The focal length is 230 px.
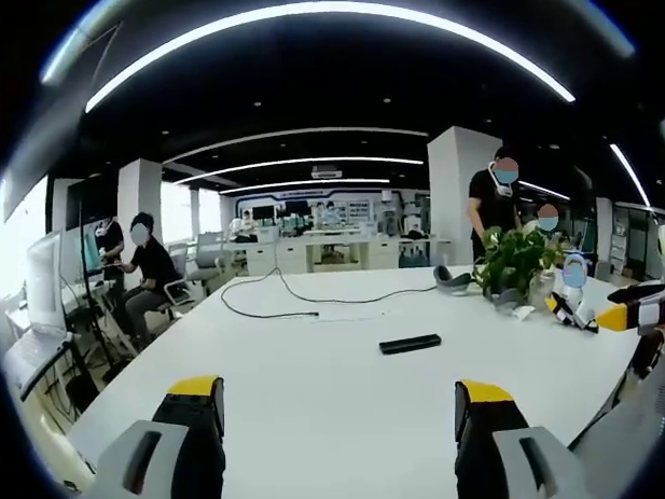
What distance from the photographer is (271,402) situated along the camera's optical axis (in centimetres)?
30.8

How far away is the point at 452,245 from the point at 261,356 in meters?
3.071

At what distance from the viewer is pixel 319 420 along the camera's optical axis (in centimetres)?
27.0

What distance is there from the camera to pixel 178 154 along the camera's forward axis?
3584mm

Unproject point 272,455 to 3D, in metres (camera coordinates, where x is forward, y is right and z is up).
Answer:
(0.198, -0.084, -0.266)

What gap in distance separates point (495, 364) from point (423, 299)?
425 millimetres

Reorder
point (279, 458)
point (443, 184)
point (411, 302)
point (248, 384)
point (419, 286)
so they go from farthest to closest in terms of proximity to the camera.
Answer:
point (443, 184), point (419, 286), point (411, 302), point (248, 384), point (279, 458)

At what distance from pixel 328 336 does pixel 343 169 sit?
5.594m

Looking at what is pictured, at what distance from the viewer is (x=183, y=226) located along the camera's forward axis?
4895 mm

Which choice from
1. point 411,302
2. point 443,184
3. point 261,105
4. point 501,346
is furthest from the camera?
point 443,184

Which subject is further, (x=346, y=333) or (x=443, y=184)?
(x=443, y=184)

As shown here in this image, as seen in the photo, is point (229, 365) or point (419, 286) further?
point (419, 286)

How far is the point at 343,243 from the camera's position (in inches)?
119.37

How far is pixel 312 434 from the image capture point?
24.1cm

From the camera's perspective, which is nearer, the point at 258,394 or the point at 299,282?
the point at 258,394

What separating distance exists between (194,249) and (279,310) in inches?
128.99

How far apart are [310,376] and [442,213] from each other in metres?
3.361

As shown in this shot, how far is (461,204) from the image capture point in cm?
259.7

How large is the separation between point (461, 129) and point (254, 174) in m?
4.855

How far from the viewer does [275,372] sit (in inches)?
15.56

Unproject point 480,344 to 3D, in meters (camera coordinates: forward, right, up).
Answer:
(0.421, 0.349, -0.218)

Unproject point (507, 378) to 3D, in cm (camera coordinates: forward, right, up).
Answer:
(28.2, 33.1, -23.8)

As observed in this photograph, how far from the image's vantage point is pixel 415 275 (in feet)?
3.559
